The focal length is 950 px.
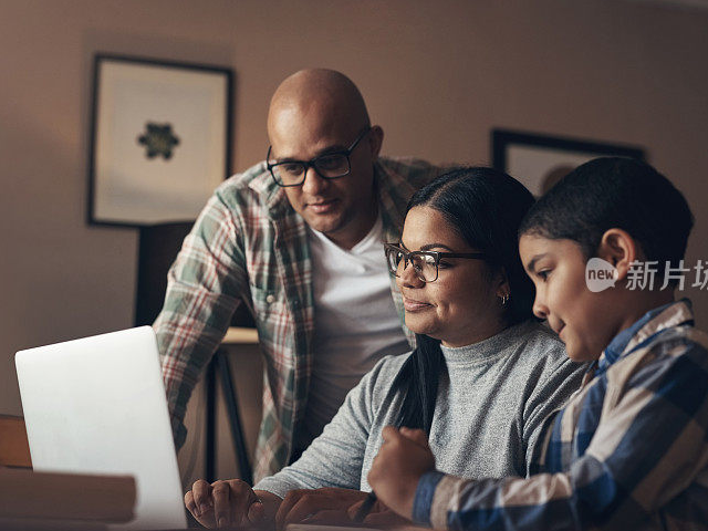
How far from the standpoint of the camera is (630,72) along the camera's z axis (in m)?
3.95

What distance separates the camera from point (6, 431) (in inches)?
66.2

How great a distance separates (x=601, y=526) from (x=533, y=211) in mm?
365

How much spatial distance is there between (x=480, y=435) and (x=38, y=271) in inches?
87.1

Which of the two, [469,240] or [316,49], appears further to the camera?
[316,49]

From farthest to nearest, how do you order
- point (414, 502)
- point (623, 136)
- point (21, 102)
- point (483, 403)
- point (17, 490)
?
1. point (623, 136)
2. point (21, 102)
3. point (483, 403)
4. point (414, 502)
5. point (17, 490)

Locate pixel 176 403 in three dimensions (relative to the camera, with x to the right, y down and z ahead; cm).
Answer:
(-33, 26, 179)

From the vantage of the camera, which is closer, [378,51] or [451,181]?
[451,181]

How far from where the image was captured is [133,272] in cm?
320

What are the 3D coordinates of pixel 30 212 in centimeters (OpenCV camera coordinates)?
(-106, -17, 314)

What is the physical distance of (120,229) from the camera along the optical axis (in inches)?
126

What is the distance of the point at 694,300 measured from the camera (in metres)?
4.01

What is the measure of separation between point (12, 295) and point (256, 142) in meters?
0.96

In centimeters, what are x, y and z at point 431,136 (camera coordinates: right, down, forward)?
(30, -49, 360)

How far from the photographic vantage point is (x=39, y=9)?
3.18 meters

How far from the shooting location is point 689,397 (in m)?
0.79

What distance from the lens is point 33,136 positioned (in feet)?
10.3

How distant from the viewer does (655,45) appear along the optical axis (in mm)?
3993

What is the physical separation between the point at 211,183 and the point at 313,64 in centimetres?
59

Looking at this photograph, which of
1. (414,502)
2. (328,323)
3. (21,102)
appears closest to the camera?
(414,502)

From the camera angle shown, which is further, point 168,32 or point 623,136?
point 623,136

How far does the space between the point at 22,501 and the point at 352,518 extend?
56 cm

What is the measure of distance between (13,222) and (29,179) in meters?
0.15
